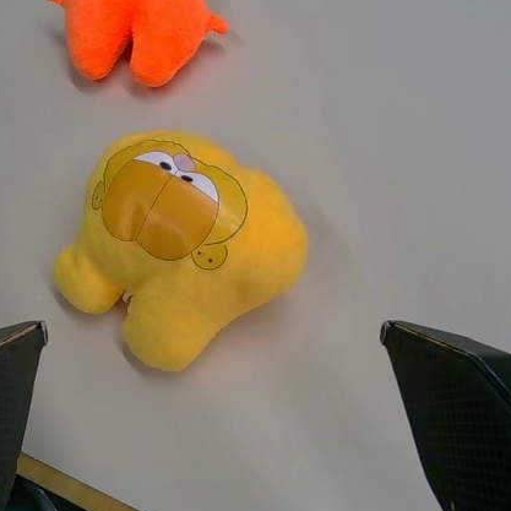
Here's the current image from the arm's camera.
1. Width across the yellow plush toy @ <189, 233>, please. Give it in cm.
Approx. 9.2 cm.
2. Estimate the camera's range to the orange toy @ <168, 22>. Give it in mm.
Approx. 272 mm.
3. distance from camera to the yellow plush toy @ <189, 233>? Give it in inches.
Approx. 7.6 in.
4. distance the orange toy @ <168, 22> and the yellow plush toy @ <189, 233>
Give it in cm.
Approx. 15.0 cm.
